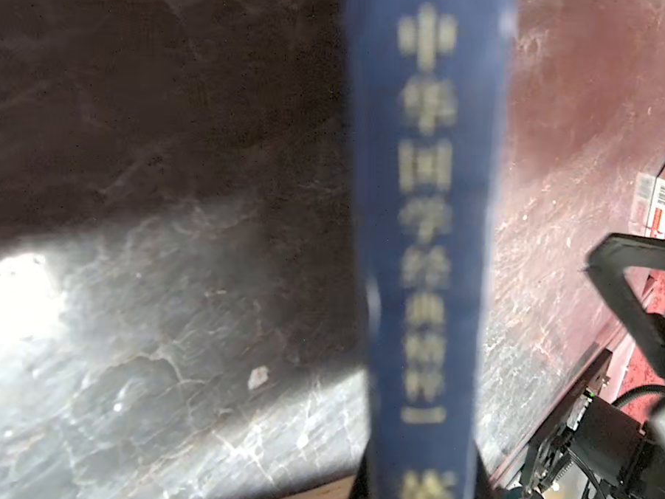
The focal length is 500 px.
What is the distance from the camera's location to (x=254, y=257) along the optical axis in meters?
0.138

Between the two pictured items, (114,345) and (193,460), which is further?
(193,460)

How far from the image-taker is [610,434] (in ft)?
1.544

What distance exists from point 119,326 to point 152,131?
0.042m

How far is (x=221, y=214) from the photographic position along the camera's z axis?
12.6cm

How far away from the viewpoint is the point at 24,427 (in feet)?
0.388

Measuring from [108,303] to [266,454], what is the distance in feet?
0.279

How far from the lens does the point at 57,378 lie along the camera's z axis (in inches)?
4.63

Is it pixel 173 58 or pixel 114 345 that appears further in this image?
pixel 114 345

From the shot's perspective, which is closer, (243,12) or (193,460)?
(243,12)

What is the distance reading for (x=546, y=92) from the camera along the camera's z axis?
223mm

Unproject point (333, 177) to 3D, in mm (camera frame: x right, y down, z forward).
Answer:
(1, -20, 145)

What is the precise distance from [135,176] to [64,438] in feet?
0.185

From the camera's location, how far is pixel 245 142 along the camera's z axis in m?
0.121

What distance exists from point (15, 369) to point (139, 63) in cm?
5.9

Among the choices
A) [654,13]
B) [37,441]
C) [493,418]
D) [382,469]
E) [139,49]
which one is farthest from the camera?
[493,418]

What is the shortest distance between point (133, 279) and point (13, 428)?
33mm

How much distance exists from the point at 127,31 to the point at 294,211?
0.061 m

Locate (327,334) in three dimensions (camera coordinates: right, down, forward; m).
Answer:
(0.000, 0.025, 0.176)

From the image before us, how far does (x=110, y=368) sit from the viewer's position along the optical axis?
0.125 m

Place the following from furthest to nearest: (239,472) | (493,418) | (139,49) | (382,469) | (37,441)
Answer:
(493,418)
(239,472)
(37,441)
(139,49)
(382,469)

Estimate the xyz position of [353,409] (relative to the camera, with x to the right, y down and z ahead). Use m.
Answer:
(0.010, 0.057, 0.209)

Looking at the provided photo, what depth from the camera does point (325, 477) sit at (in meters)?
0.215
